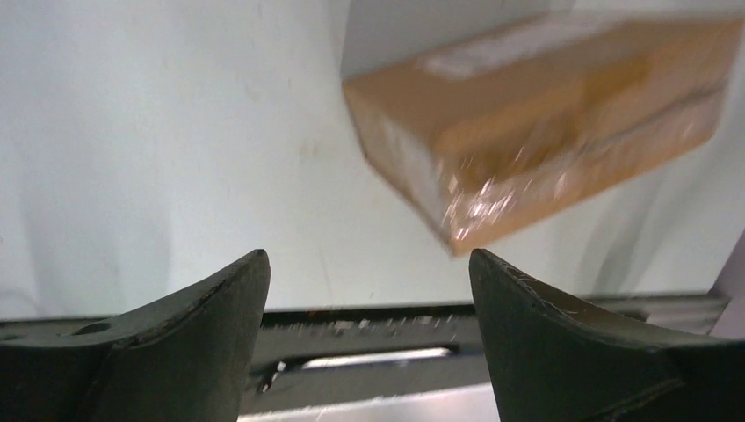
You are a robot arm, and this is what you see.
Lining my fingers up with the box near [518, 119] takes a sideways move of 74 millimetres right.
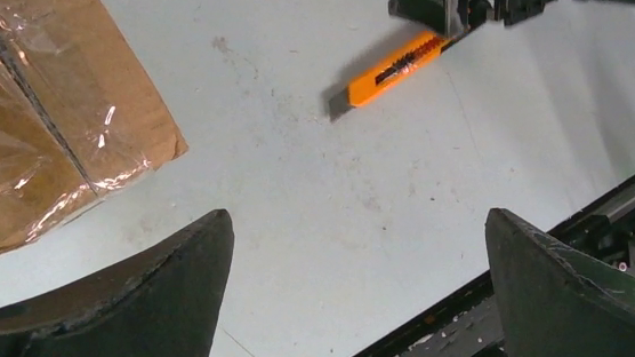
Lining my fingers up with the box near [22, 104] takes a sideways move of 119 millimetres left.
